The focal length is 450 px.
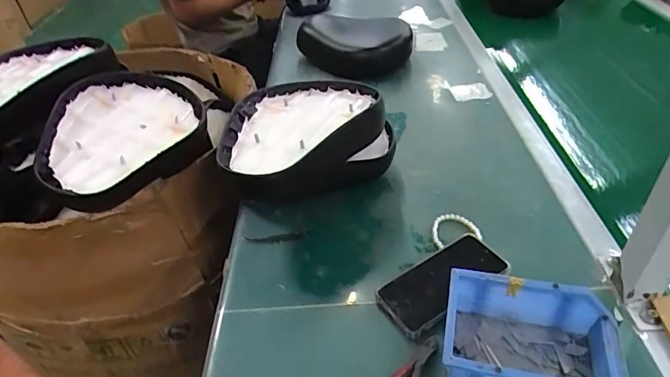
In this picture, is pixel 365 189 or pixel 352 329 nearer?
pixel 352 329

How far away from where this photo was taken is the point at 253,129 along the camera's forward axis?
67.2 cm

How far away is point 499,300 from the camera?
0.515 m

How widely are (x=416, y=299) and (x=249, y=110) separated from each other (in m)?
0.387

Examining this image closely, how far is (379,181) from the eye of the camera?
2.458 ft

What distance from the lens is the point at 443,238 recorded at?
645 millimetres

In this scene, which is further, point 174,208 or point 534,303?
point 174,208

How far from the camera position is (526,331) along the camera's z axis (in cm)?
52.2

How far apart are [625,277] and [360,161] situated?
373 millimetres

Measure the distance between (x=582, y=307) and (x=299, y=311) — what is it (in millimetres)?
324

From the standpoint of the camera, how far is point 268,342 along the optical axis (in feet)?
1.771

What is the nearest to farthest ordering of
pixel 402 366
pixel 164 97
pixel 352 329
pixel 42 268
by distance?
pixel 402 366, pixel 352 329, pixel 42 268, pixel 164 97

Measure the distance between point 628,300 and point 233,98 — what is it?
91.1 centimetres

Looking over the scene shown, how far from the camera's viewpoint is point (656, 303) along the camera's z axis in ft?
1.720

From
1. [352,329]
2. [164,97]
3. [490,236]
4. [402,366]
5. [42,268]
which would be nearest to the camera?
[402,366]

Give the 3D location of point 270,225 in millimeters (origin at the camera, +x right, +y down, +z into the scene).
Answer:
(-102, 58, 712)

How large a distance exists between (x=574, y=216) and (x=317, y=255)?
37.4 cm

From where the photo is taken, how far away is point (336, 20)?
1.101 meters

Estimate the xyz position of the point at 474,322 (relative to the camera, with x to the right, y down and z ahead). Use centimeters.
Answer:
(16.4, 15.9, 53.6)

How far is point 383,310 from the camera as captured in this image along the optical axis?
1.837 ft

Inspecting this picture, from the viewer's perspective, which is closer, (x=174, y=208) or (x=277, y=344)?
(x=277, y=344)

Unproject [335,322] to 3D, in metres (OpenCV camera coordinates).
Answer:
(0.000, 0.164, 0.556)

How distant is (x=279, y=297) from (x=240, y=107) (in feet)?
1.012
